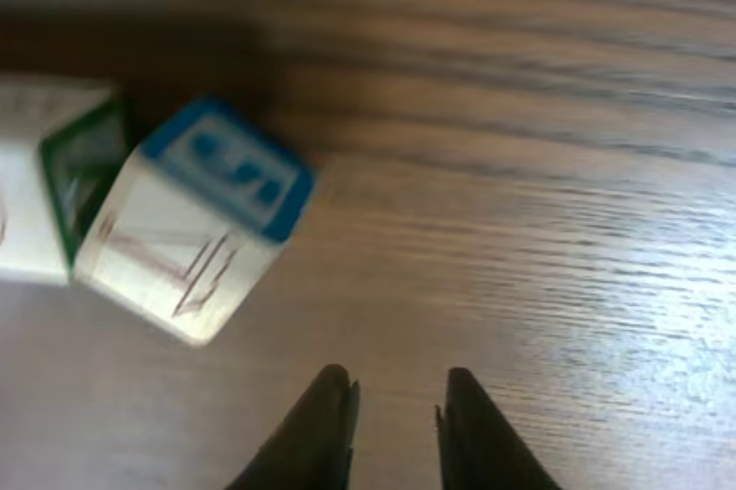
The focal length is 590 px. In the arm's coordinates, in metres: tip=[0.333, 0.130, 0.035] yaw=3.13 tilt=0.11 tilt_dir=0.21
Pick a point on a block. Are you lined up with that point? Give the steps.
Block: pixel (204, 204)
Going straight down, the gripper lands at: (413, 252)
Error right in the picture ≈ -0.033 m
Error up in the picture ≈ 0.026 m
Picture right, in the arm's axes = (cos(yaw), sin(yaw)) = (cos(3.13), sin(3.13)) = (-1.000, 0.012)
Picture up, in the arm's axes = (-sin(yaw), cos(yaw)) = (-0.012, -1.000)
Move = error right × picture right + error up × picture up = -0.033 × (-1.000, 0.012) + 0.026 × (-0.012, -1.000) = (0.033, -0.026) m
New position = tip + move = (0.333, 0.130) + (0.033, -0.026) = (0.366, 0.104) m
Length of the move = √(0.033² + (-0.026)²) = 0.042 m
Lined up (within 0.02 m)? 0.042 ≥ 0.02, so no
